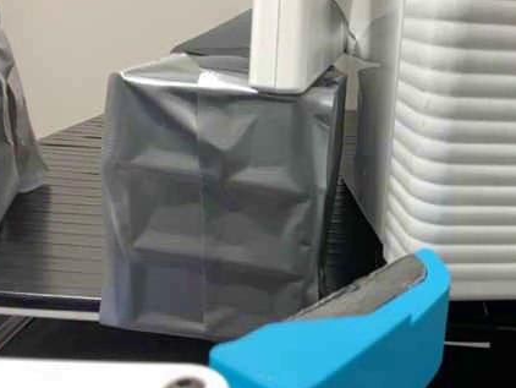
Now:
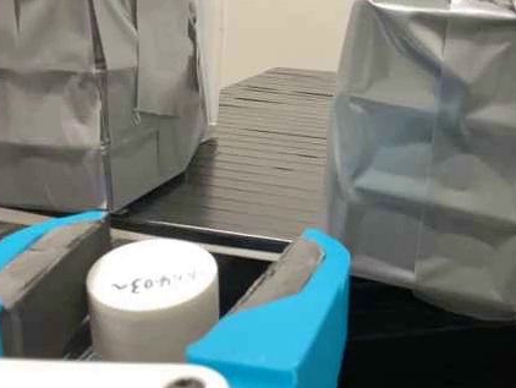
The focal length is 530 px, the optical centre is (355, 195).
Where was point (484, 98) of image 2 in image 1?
[240, 163]
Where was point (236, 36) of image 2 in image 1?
[101, 66]
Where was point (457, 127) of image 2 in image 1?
[221, 189]
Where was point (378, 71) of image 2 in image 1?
[140, 140]
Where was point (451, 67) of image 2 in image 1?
[206, 136]
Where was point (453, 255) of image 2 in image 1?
[237, 304]
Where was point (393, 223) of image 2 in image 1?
[177, 279]
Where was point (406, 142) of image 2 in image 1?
[177, 204]
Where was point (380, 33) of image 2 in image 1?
[136, 106]
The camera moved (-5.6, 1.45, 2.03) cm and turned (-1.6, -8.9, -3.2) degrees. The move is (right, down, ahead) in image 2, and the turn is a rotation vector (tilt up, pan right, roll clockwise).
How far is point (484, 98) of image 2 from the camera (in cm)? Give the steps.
In image 1: (240, 163)
Lens distortion: small
Without the rotation = (240, 163) rotated by (1.6, 8.9, 3.2) degrees = (326, 145)
Parallax in x = 326 - 484 = -158 px
Pixels from centre = 326 - 355 = -29 px
Depth = (focal length × move right - pixels from centre × move ahead) / parallax = (530 × (-5.6) - (-29) × 2.03) / (-158) = (-2968 - (-58.87)) / (-158) = -2909.13 / (-158) = 18.4 cm
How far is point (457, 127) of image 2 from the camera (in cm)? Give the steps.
In image 1: (221, 189)
Lens distortion: small
Without the rotation = (221, 189) rotated by (1.6, 8.9, 3.2) degrees = (307, 170)
Parallax in x = 307 - 457 = -150 px
Pixels from centre = 307 - 355 = -48 px
Depth = (focal length × move right - pixels from centre × move ahead) / parallax = (530 × (-5.6) - (-48) × 2.03) / (-150) = (-2968 - (-97.44)) / (-150) = -2870.56 / (-150) = 19.1 cm
